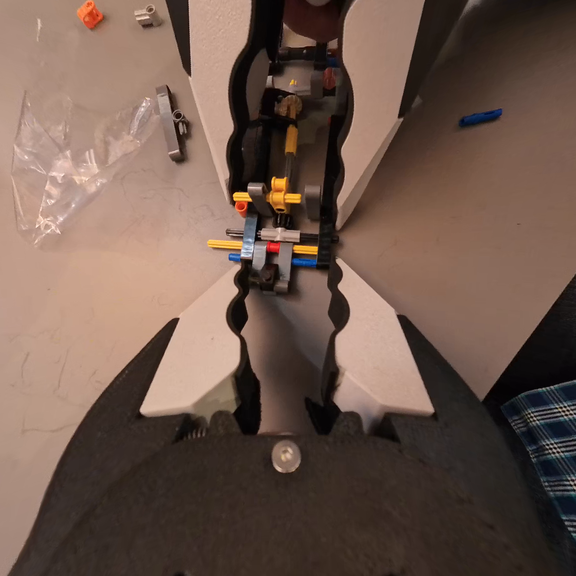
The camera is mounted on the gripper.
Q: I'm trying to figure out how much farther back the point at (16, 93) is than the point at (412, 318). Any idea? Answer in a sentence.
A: The camera's distance to the point at (16, 93) is greater than its distance to the point at (412, 318) by 35 millimeters.
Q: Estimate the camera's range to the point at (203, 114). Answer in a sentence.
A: From the viewpoint of this photo, the point at (203, 114) is 114 millimeters away.
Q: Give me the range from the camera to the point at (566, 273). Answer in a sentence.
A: The estimated depth of the point at (566, 273) from the camera is 143 millimeters.
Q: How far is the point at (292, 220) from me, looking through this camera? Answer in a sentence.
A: The estimated depth of the point at (292, 220) from the camera is 151 millimeters.
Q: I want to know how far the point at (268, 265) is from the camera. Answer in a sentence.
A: From the look of it, the point at (268, 265) is 140 millimeters from the camera.
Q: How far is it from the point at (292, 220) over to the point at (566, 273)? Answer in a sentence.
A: The actual distance between the point at (292, 220) and the point at (566, 273) is close to 166 millimeters.
